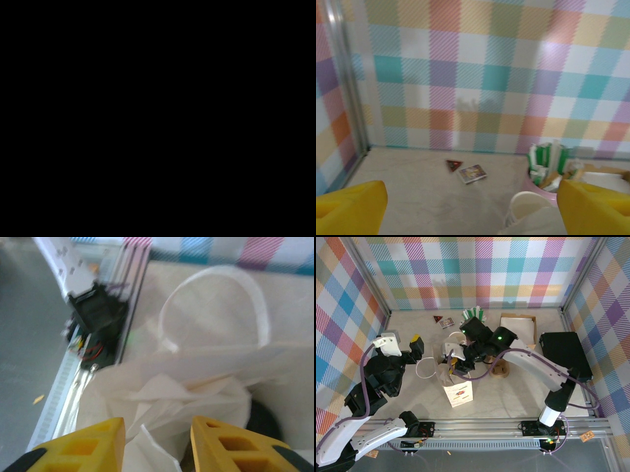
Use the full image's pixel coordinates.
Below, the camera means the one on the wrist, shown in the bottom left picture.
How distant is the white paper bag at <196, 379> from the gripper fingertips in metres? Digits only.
0.092
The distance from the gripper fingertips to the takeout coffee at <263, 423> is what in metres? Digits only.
0.209
